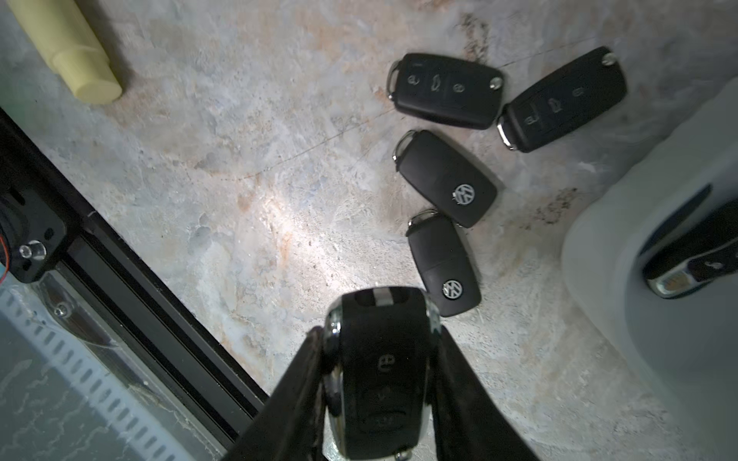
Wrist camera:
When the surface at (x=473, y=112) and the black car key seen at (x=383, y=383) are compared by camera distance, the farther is the surface at (x=473, y=112).
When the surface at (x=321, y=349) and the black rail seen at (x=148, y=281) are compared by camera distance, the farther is the black rail seen at (x=148, y=281).
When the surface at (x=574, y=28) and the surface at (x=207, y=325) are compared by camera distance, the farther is the surface at (x=207, y=325).
